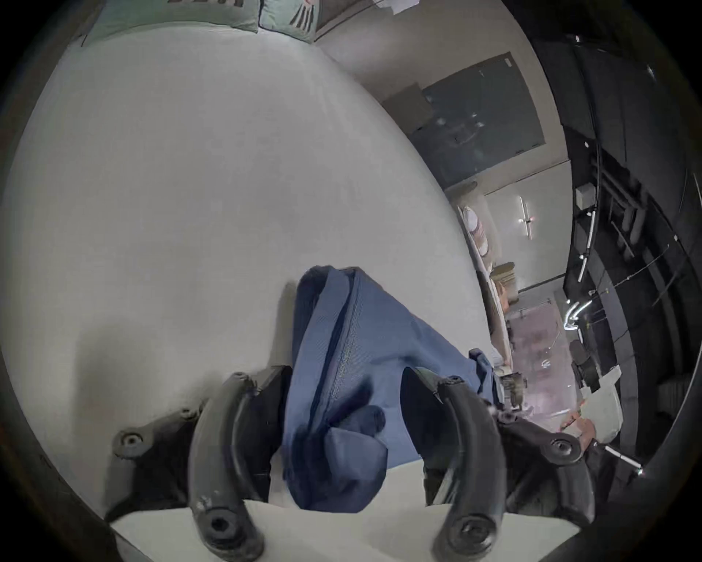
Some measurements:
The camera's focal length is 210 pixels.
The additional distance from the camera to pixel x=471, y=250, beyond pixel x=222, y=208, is 205 cm.
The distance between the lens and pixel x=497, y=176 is 240 cm.
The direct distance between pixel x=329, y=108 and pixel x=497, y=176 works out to 334 cm.
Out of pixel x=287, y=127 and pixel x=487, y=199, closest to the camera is pixel x=287, y=127.
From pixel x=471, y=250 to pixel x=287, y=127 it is 247 cm.
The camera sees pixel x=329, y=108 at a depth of 30 cm.
